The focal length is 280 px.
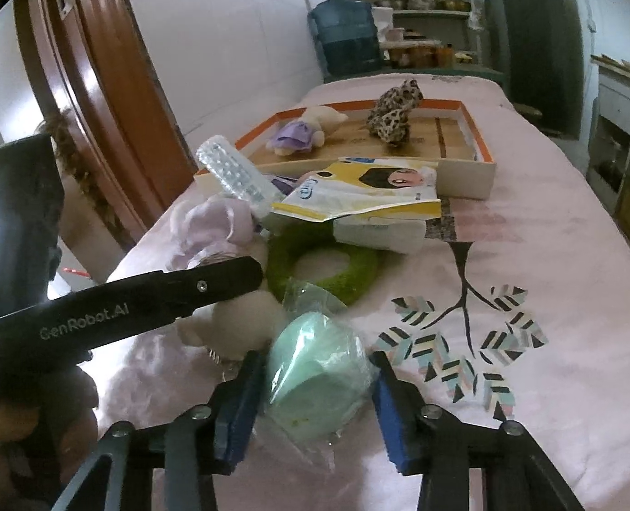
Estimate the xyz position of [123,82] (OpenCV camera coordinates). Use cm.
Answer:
(-25.0, -23.9, 25.5)

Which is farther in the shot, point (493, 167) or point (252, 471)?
point (493, 167)

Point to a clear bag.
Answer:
(315, 365)

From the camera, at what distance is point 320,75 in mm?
1040

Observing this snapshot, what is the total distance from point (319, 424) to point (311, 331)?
38mm

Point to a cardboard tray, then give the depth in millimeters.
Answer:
(465, 174), 193 millimeters

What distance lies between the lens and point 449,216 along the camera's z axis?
0.642ft

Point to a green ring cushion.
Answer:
(324, 269)

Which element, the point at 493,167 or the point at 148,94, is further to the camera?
the point at 148,94

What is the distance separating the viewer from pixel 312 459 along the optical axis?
0.099 meters

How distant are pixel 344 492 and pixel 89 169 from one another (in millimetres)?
516

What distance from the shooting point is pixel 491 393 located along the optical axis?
0.324ft

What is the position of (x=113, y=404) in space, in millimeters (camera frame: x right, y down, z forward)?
(-135, 94, 132)

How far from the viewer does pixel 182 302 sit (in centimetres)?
10.8

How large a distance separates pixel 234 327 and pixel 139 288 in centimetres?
5.4

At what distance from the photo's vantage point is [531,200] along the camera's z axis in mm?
189

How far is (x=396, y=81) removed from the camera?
0.624 metres

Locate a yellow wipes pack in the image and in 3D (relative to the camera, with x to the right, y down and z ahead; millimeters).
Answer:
[370, 192], at (27, -31, 135)

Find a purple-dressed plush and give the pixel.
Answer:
(297, 133)

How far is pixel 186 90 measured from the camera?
0.366m

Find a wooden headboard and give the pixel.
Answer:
(110, 87)

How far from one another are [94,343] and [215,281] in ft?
0.202
